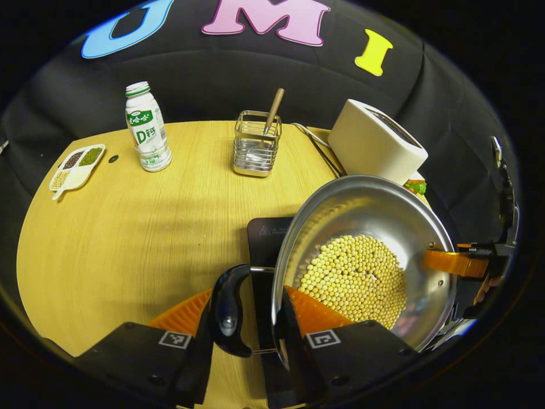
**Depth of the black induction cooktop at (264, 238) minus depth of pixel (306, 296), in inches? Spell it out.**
Three inches

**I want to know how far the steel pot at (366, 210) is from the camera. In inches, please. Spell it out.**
Nine inches

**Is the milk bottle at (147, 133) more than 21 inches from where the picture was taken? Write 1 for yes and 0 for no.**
0

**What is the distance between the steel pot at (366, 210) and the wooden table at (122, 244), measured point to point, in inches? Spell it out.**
Fourteen inches

